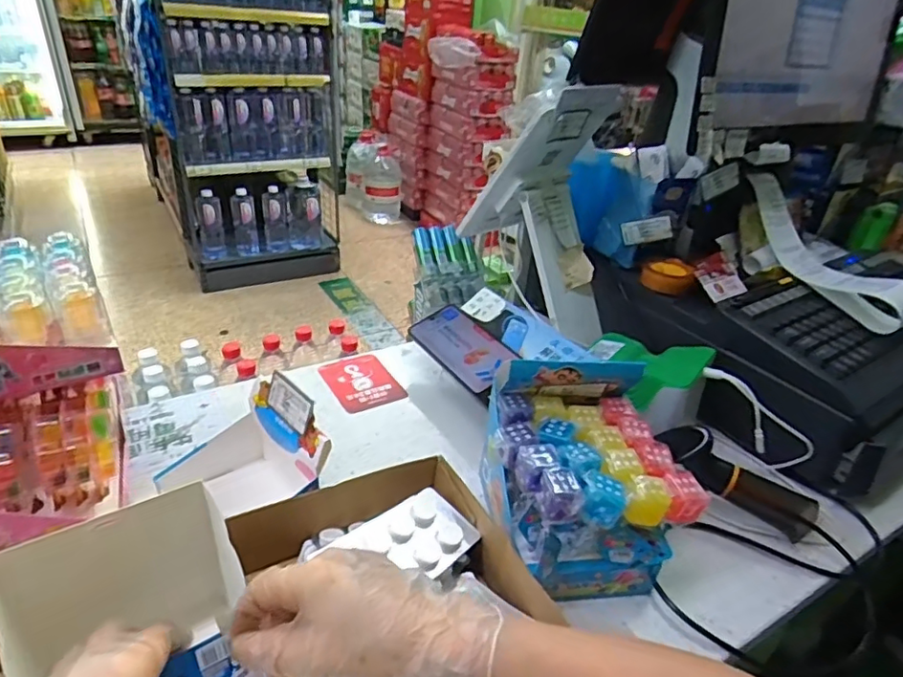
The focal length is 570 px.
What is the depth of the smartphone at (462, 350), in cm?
69.3
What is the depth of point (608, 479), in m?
0.42
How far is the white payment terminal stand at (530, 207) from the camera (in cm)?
70.8
